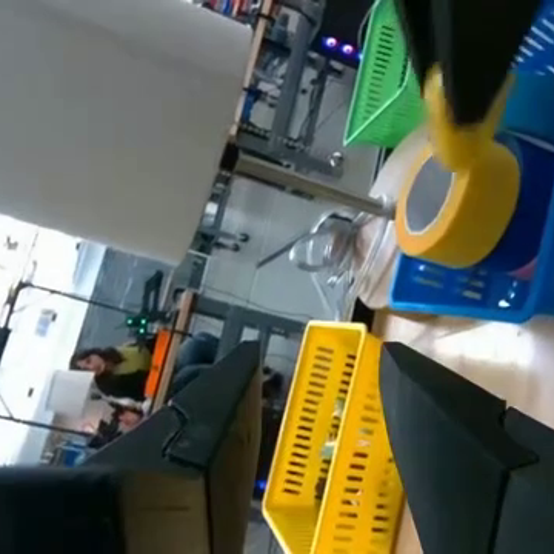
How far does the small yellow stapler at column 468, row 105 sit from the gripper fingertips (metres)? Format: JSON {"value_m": 0.115}
